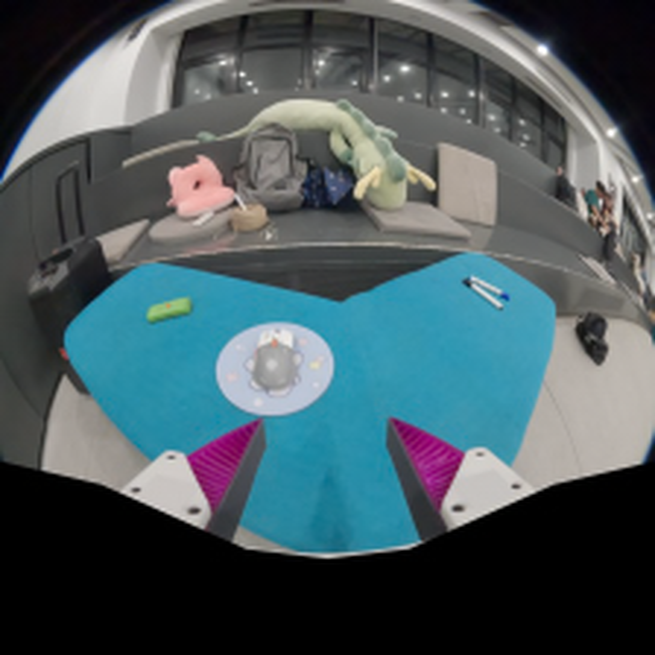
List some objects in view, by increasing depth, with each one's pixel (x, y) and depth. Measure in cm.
gray round object: [276, 366], 36.7 cm
round blue placemat: [317, 372], 41.0 cm
green eraser: [171, 308], 49.0 cm
gray round object: [171, 229], 87.6 cm
brown pouch: [252, 217], 89.0 cm
green dragon plush toy: [381, 173], 91.0 cm
gray backpack: [270, 173], 96.7 cm
pink plush toy: [197, 188], 100.1 cm
gray cushion: [416, 217], 103.8 cm
dark blue bag: [320, 188], 106.9 cm
gray cushion: [466, 179], 115.2 cm

